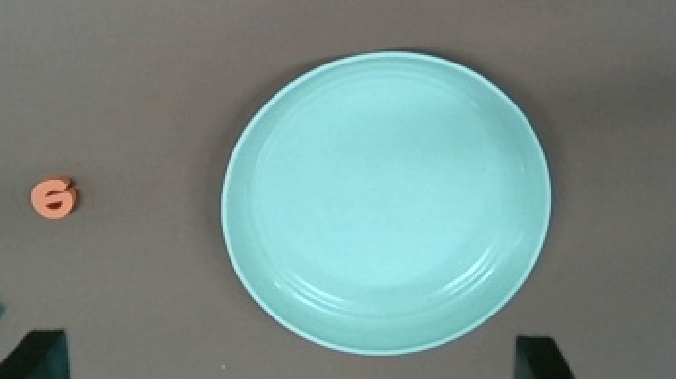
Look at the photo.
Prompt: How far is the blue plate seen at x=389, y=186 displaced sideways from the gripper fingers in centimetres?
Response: right: 4

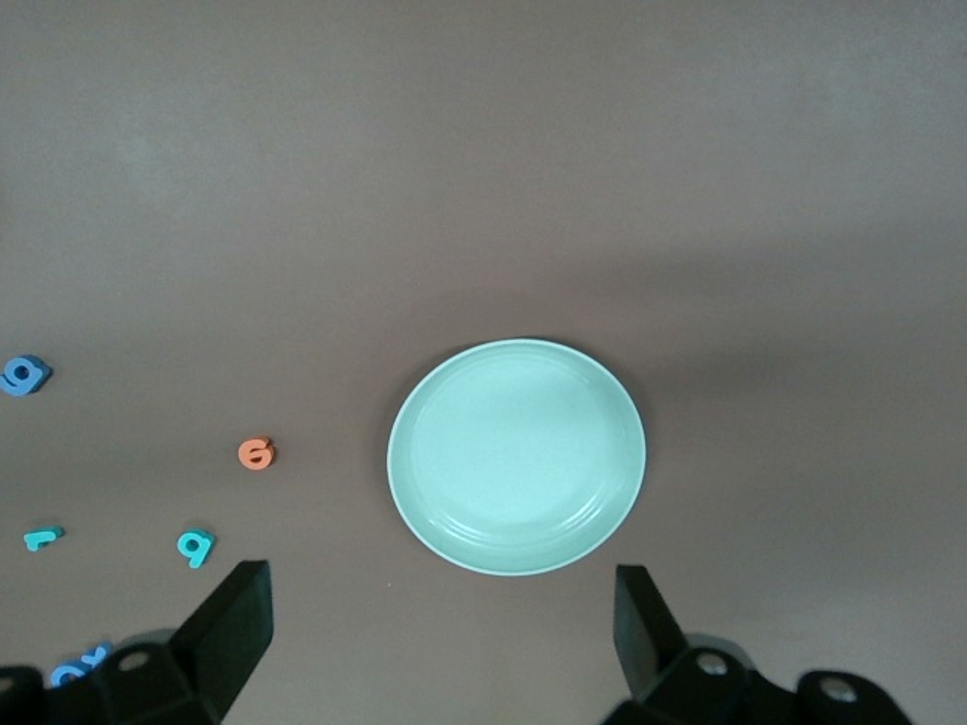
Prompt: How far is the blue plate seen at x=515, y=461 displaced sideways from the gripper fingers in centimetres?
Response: right: 4

